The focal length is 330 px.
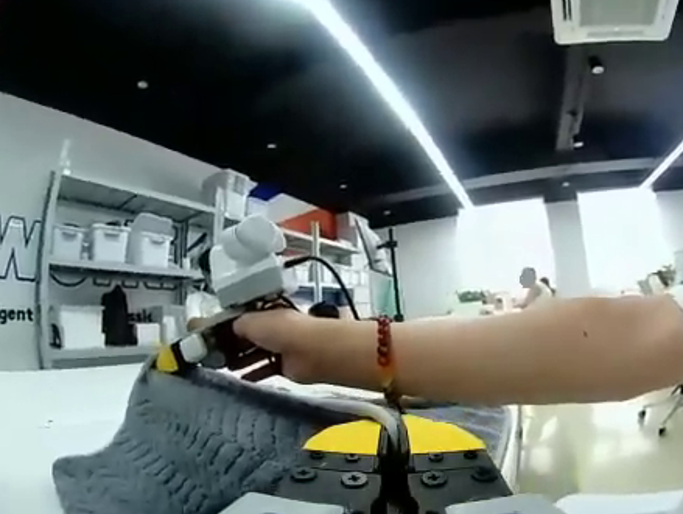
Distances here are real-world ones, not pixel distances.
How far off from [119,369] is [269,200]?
3.564m

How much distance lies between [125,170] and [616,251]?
6.891m

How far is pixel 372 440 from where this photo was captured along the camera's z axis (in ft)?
0.293

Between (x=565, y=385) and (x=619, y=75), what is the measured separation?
3.407 m

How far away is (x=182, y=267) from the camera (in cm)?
263.9

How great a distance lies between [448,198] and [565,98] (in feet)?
9.163

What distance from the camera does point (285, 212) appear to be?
14.632 ft

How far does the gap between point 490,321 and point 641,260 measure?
614.7 centimetres

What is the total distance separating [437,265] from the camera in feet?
17.737

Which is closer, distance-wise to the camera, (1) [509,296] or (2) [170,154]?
(2) [170,154]

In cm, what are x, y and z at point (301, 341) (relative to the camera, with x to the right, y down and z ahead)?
(-3.3, 6.6, 25.2)

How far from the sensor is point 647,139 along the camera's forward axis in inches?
108.95

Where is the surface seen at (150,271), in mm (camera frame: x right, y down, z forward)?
(-1371, 87, 2062)

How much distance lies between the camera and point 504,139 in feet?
11.639

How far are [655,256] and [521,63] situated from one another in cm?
444.7

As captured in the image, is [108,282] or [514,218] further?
[514,218]

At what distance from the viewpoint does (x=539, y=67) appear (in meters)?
2.190

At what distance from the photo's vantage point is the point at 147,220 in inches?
83.42

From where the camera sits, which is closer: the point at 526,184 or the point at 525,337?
the point at 525,337

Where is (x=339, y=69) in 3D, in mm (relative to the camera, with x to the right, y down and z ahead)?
(-59, -1531, 2393)

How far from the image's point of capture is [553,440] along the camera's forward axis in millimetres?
1681

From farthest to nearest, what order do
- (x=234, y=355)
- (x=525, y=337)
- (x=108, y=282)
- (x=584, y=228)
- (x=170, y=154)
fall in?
(x=584, y=228)
(x=170, y=154)
(x=108, y=282)
(x=234, y=355)
(x=525, y=337)

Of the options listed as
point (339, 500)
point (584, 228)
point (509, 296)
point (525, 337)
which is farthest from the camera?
point (584, 228)
